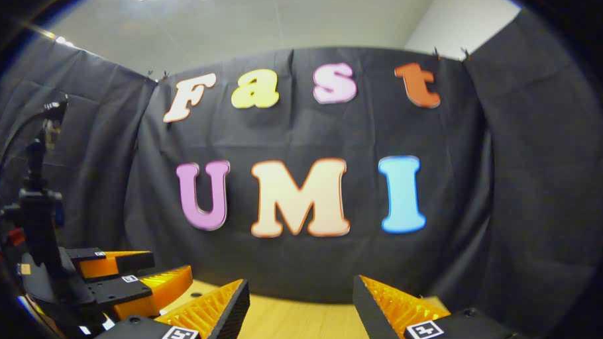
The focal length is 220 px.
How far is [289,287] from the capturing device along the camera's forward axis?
28.99 inches

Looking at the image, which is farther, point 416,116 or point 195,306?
point 416,116

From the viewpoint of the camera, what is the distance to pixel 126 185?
2.881 feet

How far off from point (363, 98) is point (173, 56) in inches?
101.21

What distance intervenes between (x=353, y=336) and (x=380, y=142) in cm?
82.7

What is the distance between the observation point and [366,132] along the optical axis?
0.836 metres

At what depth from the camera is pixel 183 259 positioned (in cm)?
82.6

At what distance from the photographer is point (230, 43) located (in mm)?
2025

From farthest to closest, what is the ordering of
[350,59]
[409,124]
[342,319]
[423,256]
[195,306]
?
[350,59] → [409,124] → [423,256] → [342,319] → [195,306]

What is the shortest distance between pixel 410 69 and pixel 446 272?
1.124 metres

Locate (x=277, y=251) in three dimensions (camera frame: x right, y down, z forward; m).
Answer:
(-0.092, 0.360, 0.764)

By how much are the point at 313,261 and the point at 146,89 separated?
1483mm

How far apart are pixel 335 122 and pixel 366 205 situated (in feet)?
1.346

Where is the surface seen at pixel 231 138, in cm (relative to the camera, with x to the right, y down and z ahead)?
(-30.9, -16.3, 89.9)

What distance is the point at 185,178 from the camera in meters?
0.865

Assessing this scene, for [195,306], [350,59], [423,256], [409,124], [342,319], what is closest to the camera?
[195,306]

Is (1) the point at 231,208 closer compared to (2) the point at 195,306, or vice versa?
(2) the point at 195,306

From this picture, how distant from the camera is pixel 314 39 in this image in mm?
1974

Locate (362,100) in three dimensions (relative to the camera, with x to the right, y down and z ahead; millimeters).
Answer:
(269, -352, 877)

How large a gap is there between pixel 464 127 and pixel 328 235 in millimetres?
830

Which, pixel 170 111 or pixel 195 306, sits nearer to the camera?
pixel 195 306

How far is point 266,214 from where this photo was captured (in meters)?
0.794

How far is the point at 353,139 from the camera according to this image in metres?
0.838
